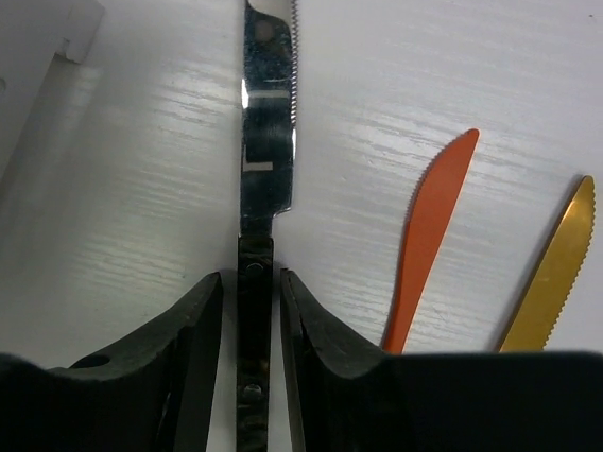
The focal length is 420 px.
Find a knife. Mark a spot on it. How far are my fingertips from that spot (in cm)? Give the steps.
Where the fingertips would meet: at (250, 281), depth ≈ 14.9 cm
Knife: at (550, 284), depth ≈ 15.4 cm
Forward = object depth - fingertip depth = 15.4 - 14.9 = 0.5 cm
Right of the fingertips ≈ 11.1 cm
Down from the fingertips ≈ 0.2 cm
Straight-line distance = √(forward² + right² + down²) = √(0.5² + 11.1² + 0.2²) = 11.1 cm
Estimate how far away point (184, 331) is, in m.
0.092
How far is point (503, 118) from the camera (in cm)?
14.5
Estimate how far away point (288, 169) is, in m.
0.143
